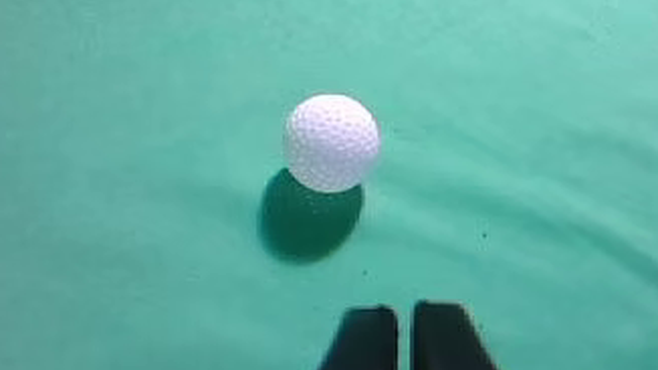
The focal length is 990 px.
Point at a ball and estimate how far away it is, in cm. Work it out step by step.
Pixel: (334, 134)
Endpoints: (333, 96), (333, 193)
Size in the image = 193 - 96 = 97 px
Real size ≈ 3.9 cm
Distance from the camera = focal length * real size / size in the image = 990 * 3.9 / 97 = 39.8 cm
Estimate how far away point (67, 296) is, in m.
0.373
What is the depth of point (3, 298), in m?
0.370
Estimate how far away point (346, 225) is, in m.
0.402
